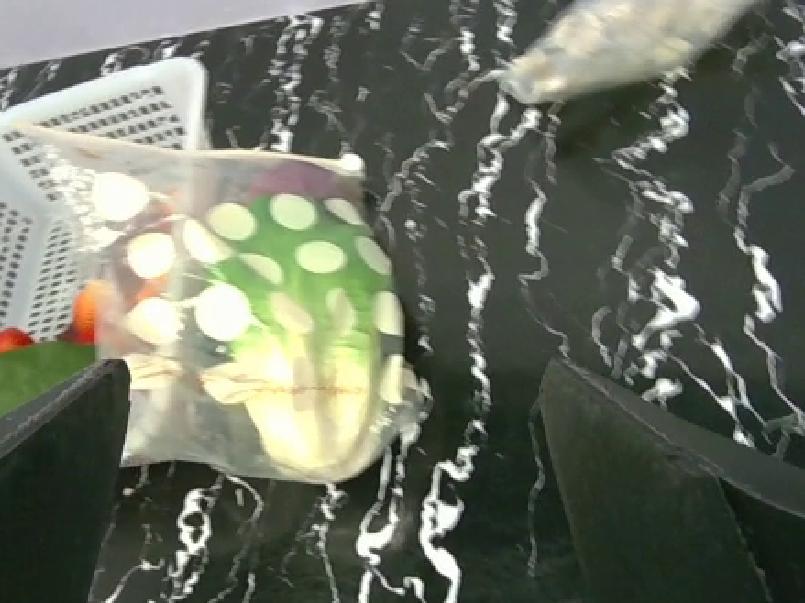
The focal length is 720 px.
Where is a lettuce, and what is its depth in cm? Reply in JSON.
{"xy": [299, 369], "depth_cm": 38.8}
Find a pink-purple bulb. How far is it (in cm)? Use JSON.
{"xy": [290, 178], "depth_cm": 47.5}
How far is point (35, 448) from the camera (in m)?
0.104
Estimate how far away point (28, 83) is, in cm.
86.2
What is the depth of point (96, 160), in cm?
40.2
